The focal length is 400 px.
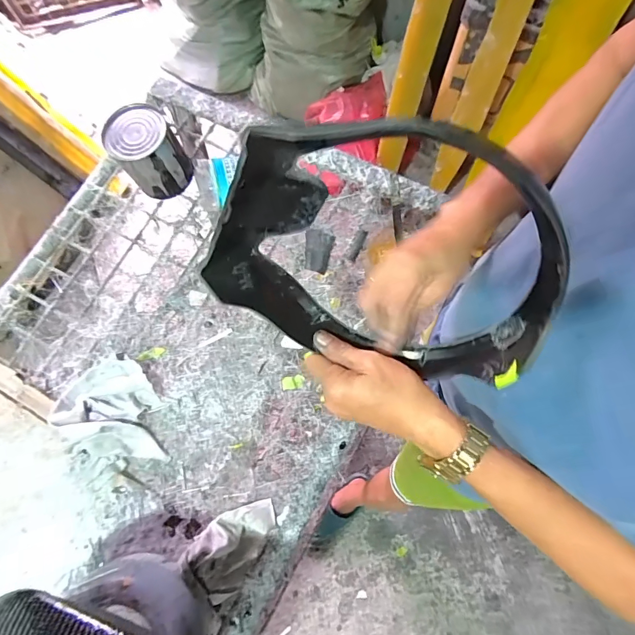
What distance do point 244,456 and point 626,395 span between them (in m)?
0.47

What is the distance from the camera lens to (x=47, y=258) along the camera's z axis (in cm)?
68.0

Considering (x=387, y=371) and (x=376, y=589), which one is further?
(x=376, y=589)

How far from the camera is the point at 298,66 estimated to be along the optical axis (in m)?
1.50

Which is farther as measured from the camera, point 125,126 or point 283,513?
point 125,126

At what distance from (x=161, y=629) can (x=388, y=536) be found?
2.977 ft

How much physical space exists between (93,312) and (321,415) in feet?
1.32

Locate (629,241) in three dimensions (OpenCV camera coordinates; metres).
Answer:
(0.183, -0.045, 0.237)

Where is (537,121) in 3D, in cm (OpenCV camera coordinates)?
(21.1, -18.9, 38.9)

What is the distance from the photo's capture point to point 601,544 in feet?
0.93

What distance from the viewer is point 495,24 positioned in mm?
973

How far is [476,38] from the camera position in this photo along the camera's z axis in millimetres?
1168

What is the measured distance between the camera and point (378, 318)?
1.218 feet

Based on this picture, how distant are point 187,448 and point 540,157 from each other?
1.845 ft

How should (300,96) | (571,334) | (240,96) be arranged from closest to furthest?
(571,334) < (300,96) < (240,96)

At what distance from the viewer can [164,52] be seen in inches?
67.48

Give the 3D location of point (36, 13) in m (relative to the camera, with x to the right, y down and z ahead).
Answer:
(-1.248, -1.352, 1.795)

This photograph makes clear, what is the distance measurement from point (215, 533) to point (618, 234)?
522 millimetres

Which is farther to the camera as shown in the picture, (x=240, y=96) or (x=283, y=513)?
(x=240, y=96)

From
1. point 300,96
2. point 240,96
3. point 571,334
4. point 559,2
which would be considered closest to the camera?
point 571,334

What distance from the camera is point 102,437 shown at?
0.56 metres

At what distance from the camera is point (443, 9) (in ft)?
3.49

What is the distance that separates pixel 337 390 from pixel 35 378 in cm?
53.5
